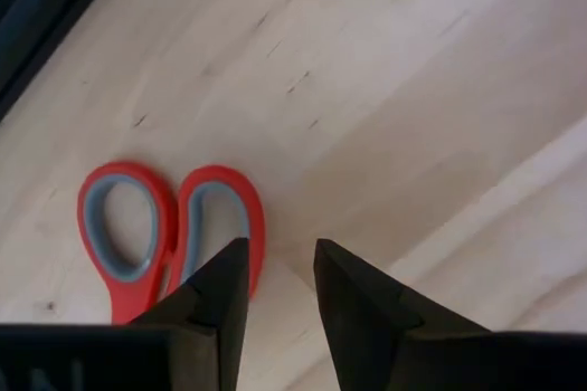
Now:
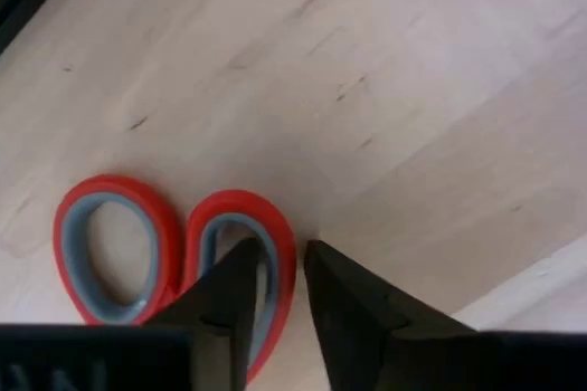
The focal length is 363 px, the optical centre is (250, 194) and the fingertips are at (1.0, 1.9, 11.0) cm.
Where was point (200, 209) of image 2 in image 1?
[188, 180]
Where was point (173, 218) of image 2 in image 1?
[169, 191]
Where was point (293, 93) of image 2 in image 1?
[255, 88]
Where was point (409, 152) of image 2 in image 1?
[348, 128]
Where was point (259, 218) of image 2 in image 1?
[233, 185]
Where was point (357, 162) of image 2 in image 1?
[309, 138]
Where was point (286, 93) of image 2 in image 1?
[250, 89]
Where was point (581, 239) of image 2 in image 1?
[502, 183]
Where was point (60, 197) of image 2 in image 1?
[82, 181]
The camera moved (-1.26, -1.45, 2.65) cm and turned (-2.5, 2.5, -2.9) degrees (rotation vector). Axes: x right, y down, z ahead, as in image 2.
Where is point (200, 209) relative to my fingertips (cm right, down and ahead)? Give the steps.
Same point in image 1: (188, 180)
Lens distortion: small
Corrected for the turn = (188, 180) rotated by (2.5, -2.5, 2.9) degrees = (173, 160)
Parallax in y = 160 - 209 = -49 px
Pixels from centre = 160 - 194 = -34 px
Depth = (focal length · move down - pixels from centre · move ahead) / parallax = (363 · (-1.45) - (-34) · 2.65) / (-49) = (-526.35 - (-90.1)) / (-49) = -436.25 / (-49) = 8.9 cm
Right of the camera = (x - centre x) · depth / focal length = (200 - 250) · 8.9 / 363 = -1.2 cm
Down from the camera = (y - centre y) · depth / focal length = (209 - 194) · 8.9 / 363 = 0.4 cm
From the fingertips = (right, down, depth) - fingertips = (-1.2, 0.4, 8.9) - (1.0, 1.9, 11.0) = (-2.2, -1.5, -2.1) cm
Between the fingers? no
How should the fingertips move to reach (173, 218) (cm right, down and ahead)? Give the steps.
Same point in image 1: (169, 191)
Lens distortion: small
Corrected for the turn = (169, 191) rotated by (2.5, -2.5, 2.9) degrees = (153, 170)
Parallax in y = 170 - 218 = -48 px
Pixels from centre = 170 - 194 = -24 px
Depth = (focal length · move down - pixels from centre · move ahead) / parallax = (363 · (-1.45) - (-24) · 2.65) / (-48) = (-526.35 - (-63.6)) / (-48) = -462.75 / (-48) = 9.6 cm
Right of the camera = (x - centre x) · depth / focal length = (173 - 250) · 9.6 / 363 = -2.0 cm
Down from the camera = (y - centre y) · depth / focal length = (218 - 194) · 9.6 / 363 = 0.6 cm
From the fingertips = (right, down, depth) - fingertips = (-2.0, 0.6, 9.6) - (1.0, 1.9, 11.0) = (-3.0, -1.3, -1.4) cm
Between the fingers? maybe
